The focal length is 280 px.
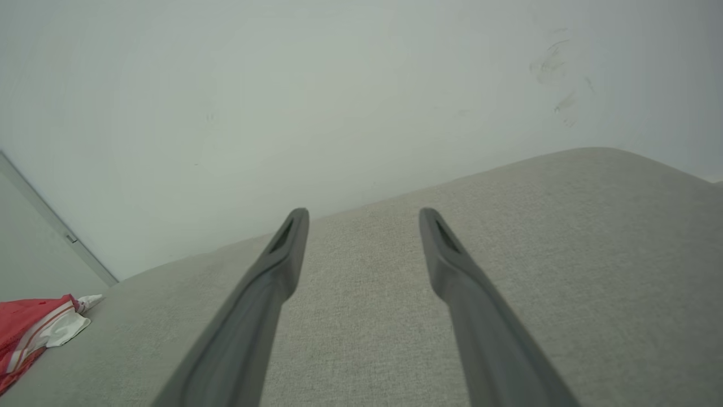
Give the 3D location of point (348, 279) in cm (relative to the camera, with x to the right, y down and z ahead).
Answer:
(-1.4, 9.6, 33.4)

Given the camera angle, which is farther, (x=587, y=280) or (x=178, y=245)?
(x=178, y=245)

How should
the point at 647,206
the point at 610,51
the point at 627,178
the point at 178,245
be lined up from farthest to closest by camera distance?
the point at 178,245
the point at 610,51
the point at 627,178
the point at 647,206

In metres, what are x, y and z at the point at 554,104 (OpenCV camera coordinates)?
(0.424, -0.209, 0.587)

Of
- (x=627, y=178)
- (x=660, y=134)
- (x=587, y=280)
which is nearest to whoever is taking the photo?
(x=587, y=280)

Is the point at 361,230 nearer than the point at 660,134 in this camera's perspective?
Yes

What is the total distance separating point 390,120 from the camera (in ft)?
2.055

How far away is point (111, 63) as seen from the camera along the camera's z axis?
0.607m

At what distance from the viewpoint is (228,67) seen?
1.962 ft

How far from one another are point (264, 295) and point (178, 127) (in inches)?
29.86

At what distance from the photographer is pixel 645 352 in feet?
0.582

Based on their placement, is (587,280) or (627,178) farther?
(627,178)

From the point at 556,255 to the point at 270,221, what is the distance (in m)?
0.673

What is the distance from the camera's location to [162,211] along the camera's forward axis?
784mm

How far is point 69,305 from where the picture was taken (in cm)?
47.7

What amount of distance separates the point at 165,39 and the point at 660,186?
893 millimetres

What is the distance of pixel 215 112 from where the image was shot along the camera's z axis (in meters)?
0.644

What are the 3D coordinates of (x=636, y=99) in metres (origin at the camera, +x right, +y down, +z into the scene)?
(0.603, -0.220, 0.569)

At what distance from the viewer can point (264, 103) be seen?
62.8cm

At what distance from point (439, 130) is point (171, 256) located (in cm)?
88.3

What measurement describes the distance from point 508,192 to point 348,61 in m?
0.413

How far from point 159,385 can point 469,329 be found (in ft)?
1.227

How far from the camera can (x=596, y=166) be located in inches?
15.21
